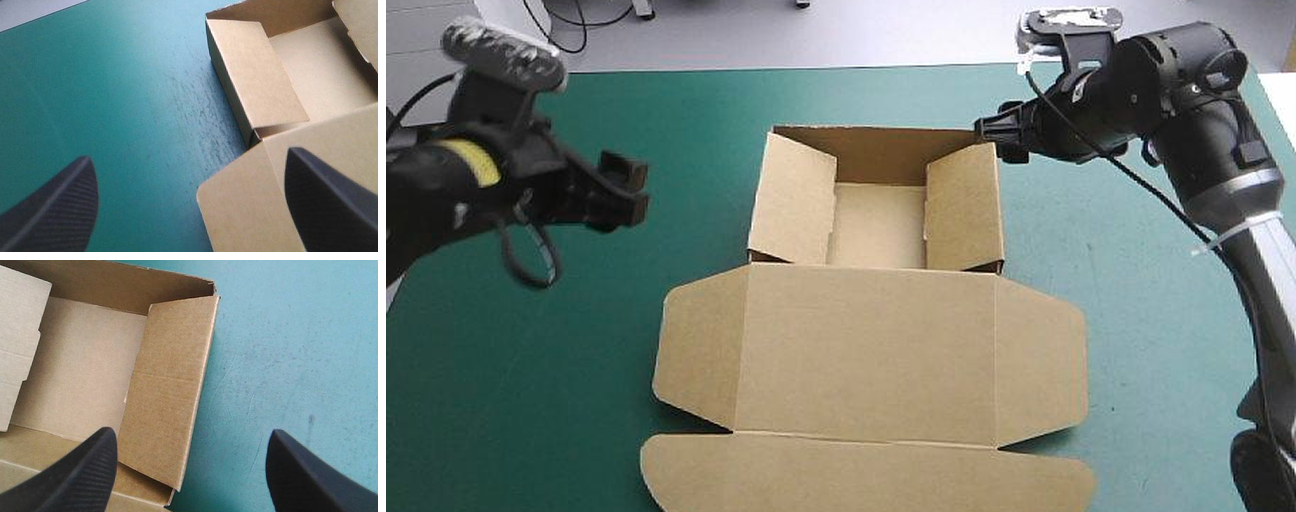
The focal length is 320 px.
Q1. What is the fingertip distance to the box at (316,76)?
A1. Approximately 0.441 m.

